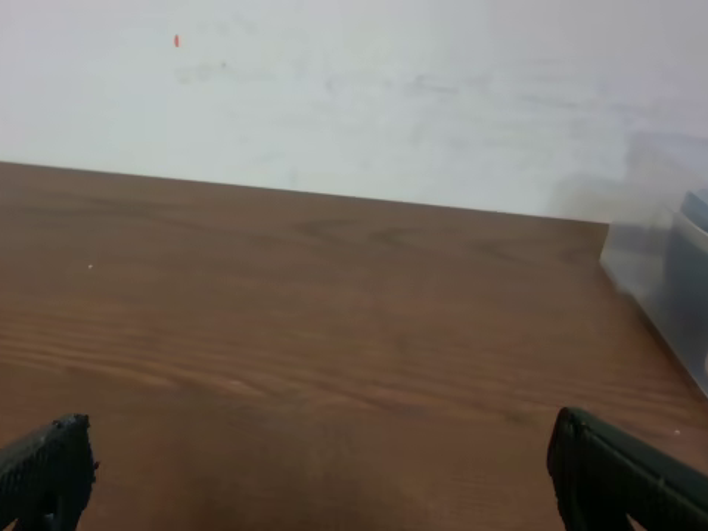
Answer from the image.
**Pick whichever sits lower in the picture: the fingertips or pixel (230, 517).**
pixel (230, 517)

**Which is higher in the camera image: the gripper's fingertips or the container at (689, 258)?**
the container at (689, 258)

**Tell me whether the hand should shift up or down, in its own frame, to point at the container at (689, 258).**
down

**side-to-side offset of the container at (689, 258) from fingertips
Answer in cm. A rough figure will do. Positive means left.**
-30

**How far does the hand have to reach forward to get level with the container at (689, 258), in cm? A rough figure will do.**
27

